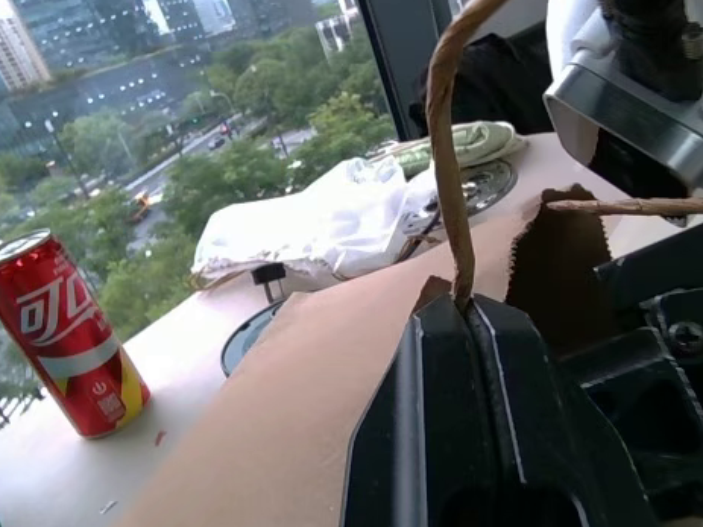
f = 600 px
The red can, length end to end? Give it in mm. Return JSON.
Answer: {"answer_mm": 153}
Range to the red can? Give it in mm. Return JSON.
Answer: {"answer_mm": 414}
